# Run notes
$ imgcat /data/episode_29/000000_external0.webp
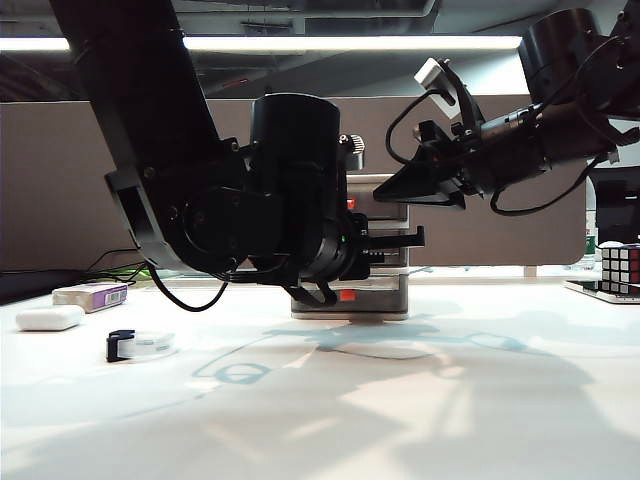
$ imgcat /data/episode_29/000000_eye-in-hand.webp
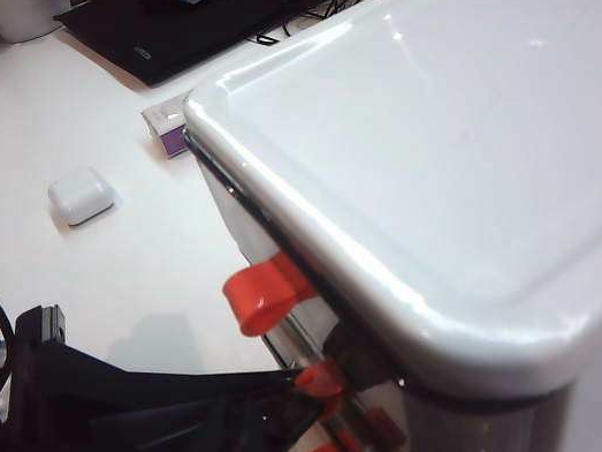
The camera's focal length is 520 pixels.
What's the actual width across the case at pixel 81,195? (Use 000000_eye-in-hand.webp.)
It's about 46 mm across.
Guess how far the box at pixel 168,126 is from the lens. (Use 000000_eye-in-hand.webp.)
The depth is 439 mm.
